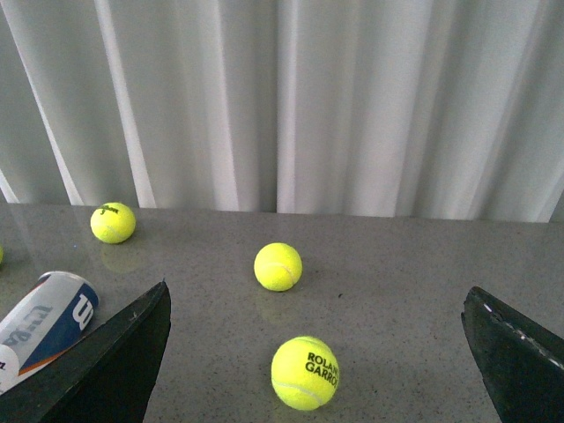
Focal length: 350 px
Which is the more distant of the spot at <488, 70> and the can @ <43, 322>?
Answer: the spot at <488, 70>
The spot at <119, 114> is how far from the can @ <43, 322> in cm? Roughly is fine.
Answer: 40 cm
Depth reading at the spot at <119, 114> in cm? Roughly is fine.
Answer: 63 cm
